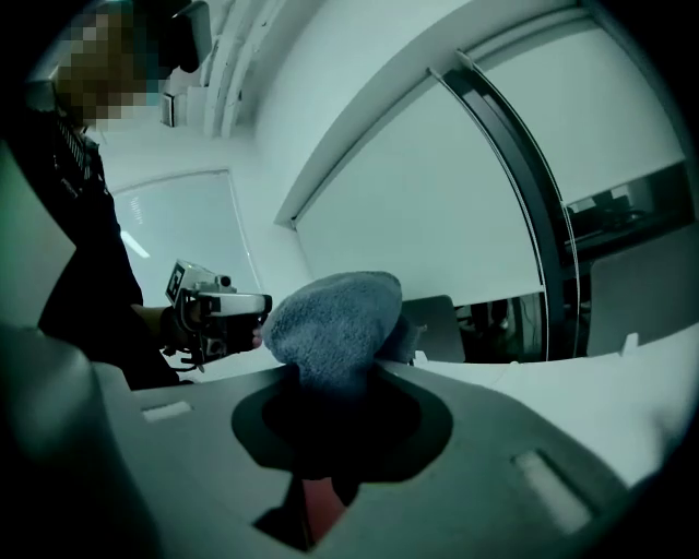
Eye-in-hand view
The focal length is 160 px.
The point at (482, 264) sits 48.8 cm from the camera.
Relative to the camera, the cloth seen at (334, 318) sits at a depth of 9.5 cm.
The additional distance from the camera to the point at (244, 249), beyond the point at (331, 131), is 48.9 cm.
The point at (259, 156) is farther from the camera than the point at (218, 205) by 18.8 cm.
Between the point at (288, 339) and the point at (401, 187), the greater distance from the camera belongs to the point at (401, 187).
